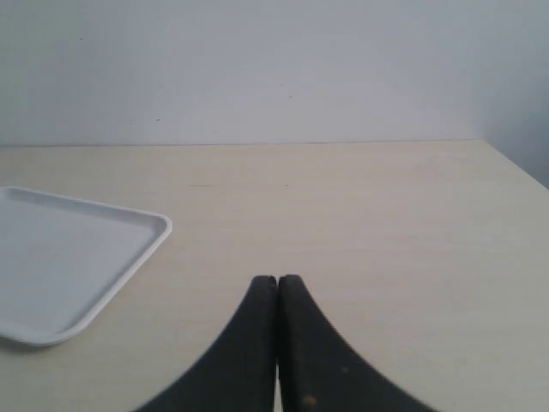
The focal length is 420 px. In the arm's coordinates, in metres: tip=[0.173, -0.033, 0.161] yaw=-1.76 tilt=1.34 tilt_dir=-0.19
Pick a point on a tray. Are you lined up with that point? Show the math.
Tray: at (59, 250)
Going straight down, the gripper lands: below the image
Error right in the image ≈ -0.216 m
Error up in the image ≈ 0.252 m
Image right, in the arm's axes = (cos(yaw), sin(yaw)) = (cos(-1.76), sin(-1.76)) = (-0.188, -0.982)
Image up, in the arm's axes = (-sin(yaw), cos(yaw)) = (0.982, -0.188)
Move = error right · image right + error up · image up = -0.216 · (-0.188, -0.982) + 0.252 · (0.982, -0.188) = (0.288, 0.165) m
Target = tip + move = (0.173, -0.033) + (0.288, 0.165) = (0.461, 0.132) m
Distance to move = √(0.288² + 0.165²) = 0.332 m
Lined up (within 0.02 m)? 0.332 ≥ 0.02, so no
